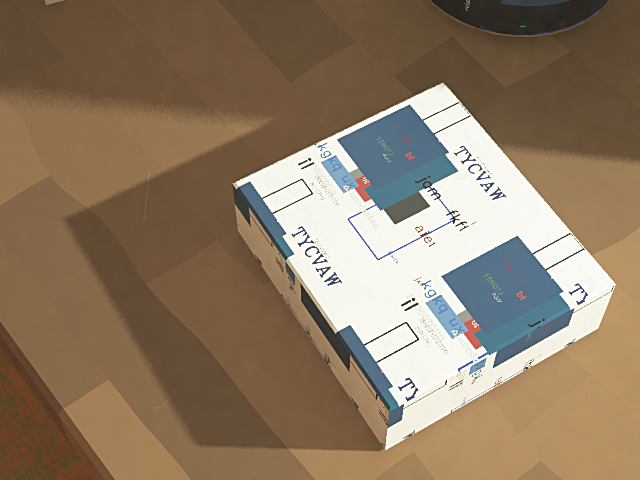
does pixel <301, 285> sit further than 17 cm away from the lens
(yes/no) Answer: Yes
Quick one: depth of the box at <419, 261> in cm? Answer: ~32.6 cm
how much further back is pixel <442, 1> compared to pixel <455, 346>
Answer in cm. Answer: ~9.1 cm
Depth to pixel <180, 446>, please. Answer in cm. Answer: ~32.5 cm
Let me know the depth of pixel <55, 303>. Answer in cm. Answer: ~35.0 cm
How far from the box at <419, 261> is pixel <86, 131> in cm? Answer: ~12.5 cm
